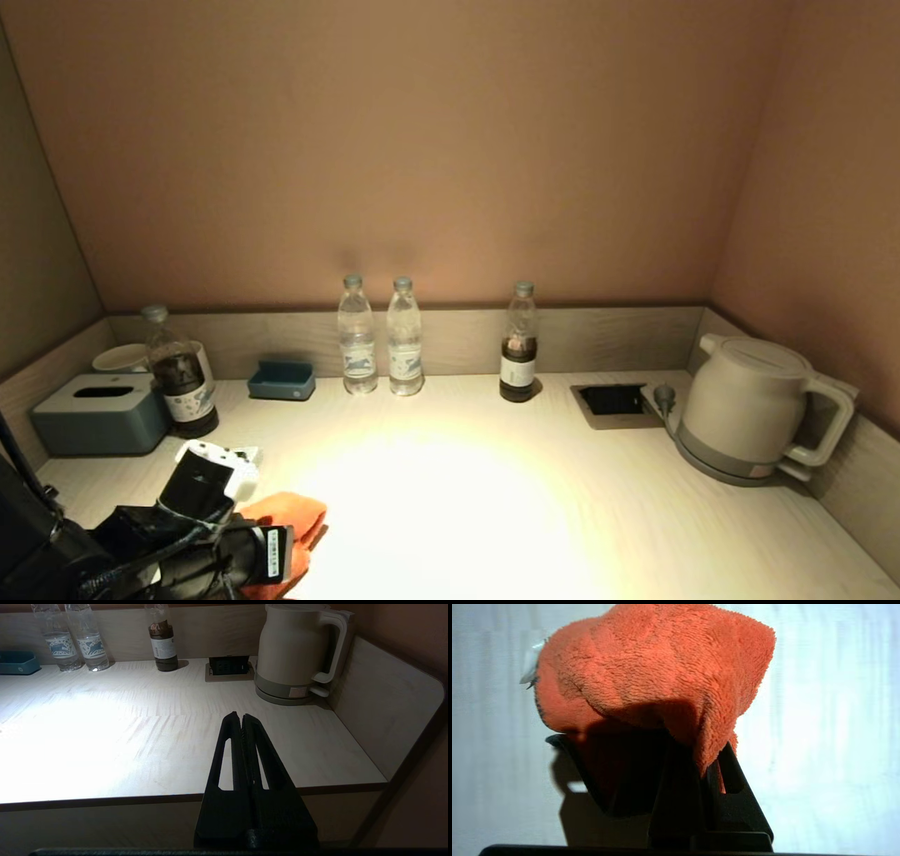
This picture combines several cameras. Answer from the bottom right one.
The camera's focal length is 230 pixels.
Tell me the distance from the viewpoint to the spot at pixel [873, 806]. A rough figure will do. 19 centimeters
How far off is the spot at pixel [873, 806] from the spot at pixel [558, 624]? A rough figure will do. 27 centimeters
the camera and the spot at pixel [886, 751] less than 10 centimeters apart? no
